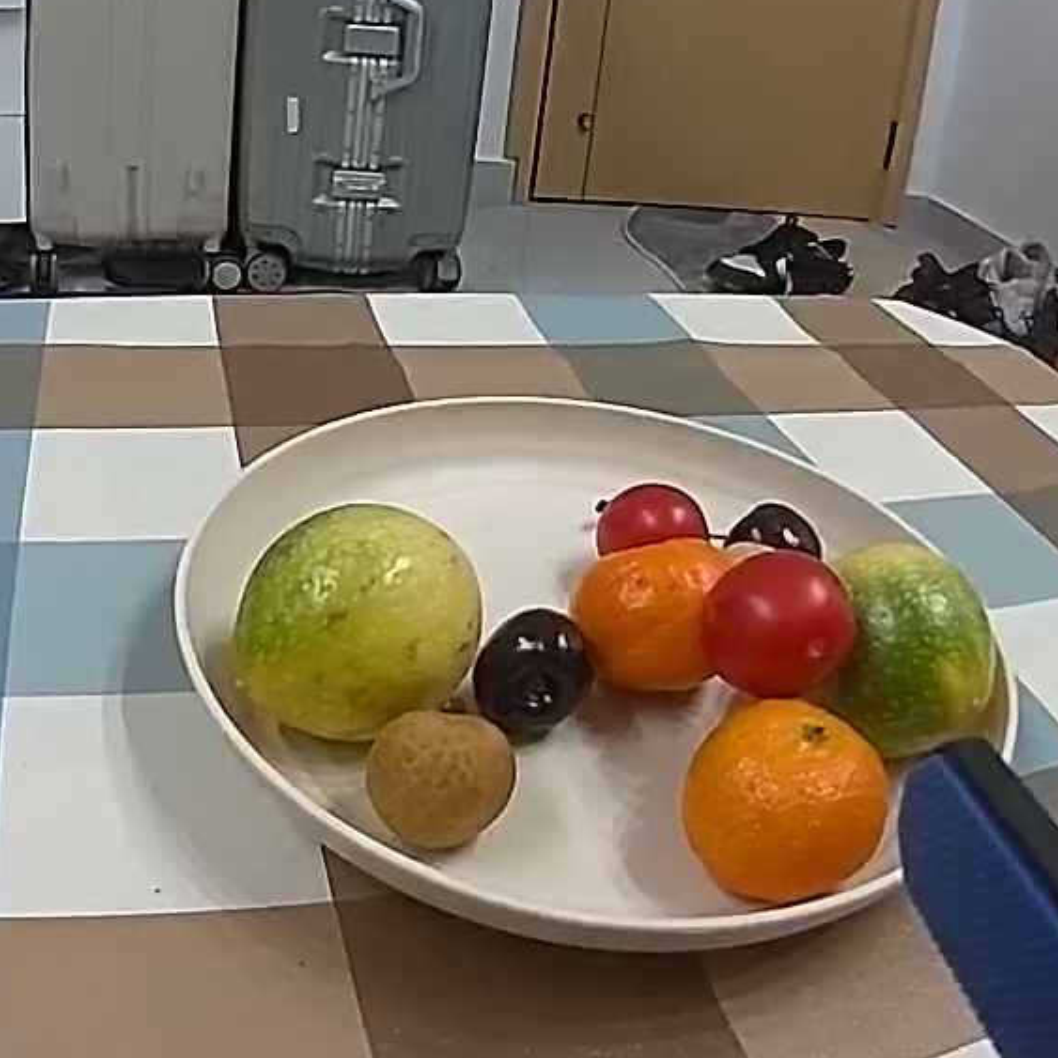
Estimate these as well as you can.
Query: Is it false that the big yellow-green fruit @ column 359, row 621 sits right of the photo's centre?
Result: Yes
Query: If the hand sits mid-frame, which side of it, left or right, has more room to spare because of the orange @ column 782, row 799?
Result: Left
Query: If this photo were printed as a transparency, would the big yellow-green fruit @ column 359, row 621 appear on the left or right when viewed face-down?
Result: Right
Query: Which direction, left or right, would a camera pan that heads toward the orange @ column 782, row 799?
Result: Right
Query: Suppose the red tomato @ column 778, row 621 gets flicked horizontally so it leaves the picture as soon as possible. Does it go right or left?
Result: Right
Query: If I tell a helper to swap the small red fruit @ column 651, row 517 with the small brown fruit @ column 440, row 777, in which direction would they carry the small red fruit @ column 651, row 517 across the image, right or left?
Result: Left
